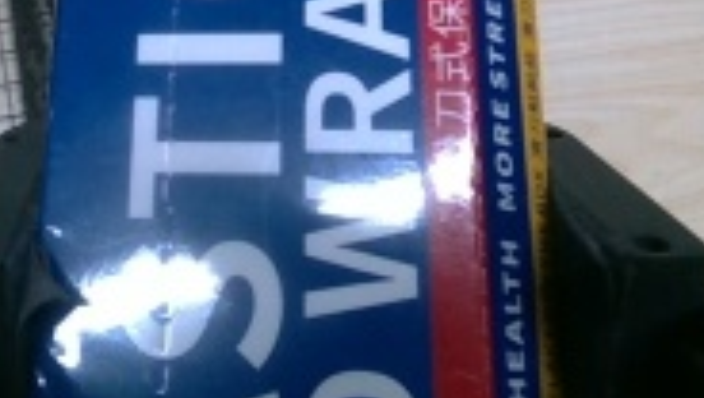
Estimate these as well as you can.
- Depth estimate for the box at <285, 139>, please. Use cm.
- 7.7cm
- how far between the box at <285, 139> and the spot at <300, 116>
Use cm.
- 0.3cm
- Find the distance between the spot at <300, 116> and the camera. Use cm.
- 7.8cm
